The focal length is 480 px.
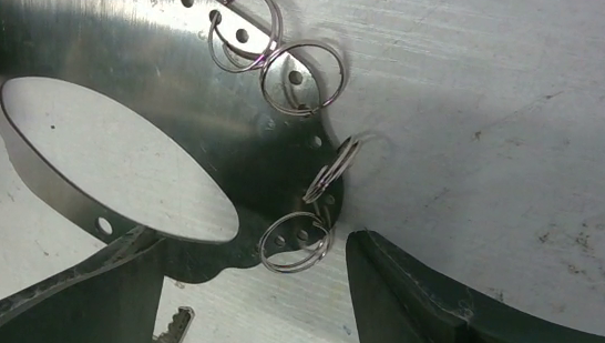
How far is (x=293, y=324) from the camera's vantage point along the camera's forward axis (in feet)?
0.59

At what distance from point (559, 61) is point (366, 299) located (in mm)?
71

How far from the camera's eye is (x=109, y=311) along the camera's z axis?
94mm

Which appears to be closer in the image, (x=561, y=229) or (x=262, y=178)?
(x=561, y=229)

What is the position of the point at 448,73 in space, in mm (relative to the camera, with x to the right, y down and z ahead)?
(36, -24, 122)

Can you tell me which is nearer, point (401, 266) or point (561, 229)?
point (401, 266)

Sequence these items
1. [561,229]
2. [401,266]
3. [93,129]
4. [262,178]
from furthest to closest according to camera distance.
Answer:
[93,129], [262,178], [561,229], [401,266]

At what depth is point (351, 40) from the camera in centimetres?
12.7

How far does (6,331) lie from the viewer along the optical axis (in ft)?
0.21

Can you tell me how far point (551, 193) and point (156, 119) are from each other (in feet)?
0.40

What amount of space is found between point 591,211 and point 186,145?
0.390ft

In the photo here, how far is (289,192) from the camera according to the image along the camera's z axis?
155mm

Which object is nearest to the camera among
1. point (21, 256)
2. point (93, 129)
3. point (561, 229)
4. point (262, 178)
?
point (561, 229)

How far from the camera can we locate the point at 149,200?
182mm

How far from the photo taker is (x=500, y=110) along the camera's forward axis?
121mm

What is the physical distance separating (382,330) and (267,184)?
6.5cm

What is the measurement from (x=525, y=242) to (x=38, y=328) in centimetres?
11.8

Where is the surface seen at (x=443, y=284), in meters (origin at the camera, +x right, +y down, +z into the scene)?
(0.027, 0.022, 0.096)

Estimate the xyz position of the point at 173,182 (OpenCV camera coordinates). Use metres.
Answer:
(-0.047, 0.004, 0.173)

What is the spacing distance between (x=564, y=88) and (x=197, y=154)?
10.8 centimetres

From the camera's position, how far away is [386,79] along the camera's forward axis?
0.13m

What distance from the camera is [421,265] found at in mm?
108
